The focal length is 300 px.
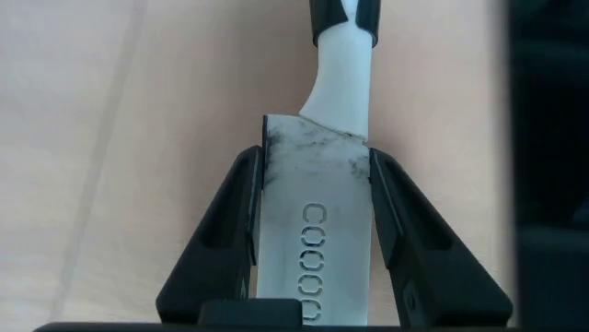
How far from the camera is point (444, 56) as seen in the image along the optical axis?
0.635 feet

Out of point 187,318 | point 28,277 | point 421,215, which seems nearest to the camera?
point 187,318

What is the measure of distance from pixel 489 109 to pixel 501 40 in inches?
2.08

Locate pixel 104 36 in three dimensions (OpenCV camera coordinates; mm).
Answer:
(-117, -80, 186)

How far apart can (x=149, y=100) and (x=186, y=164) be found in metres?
0.046

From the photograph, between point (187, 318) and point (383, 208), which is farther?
point (383, 208)

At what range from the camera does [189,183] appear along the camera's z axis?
16.4cm

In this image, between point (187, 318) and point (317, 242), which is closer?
point (187, 318)

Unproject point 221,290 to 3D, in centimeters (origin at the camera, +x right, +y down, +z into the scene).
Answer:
(-1.7, 3.0, 7.1)

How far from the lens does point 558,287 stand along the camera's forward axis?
0.519ft

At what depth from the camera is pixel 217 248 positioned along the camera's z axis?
0.082 m

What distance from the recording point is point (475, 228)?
165mm

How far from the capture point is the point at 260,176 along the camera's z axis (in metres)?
0.119

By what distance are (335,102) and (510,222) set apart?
0.125m

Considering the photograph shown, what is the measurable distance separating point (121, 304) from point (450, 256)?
0.150 meters

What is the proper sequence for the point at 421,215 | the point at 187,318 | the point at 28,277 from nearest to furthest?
the point at 187,318 → the point at 421,215 → the point at 28,277

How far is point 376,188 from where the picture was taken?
4.51 inches

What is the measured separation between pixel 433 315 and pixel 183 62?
181mm

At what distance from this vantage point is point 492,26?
200 millimetres

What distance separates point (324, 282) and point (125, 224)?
109 millimetres

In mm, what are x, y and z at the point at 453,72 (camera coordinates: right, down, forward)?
(103, -59, 191)

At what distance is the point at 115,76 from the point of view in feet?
0.589

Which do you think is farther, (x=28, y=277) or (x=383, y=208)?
(x=28, y=277)
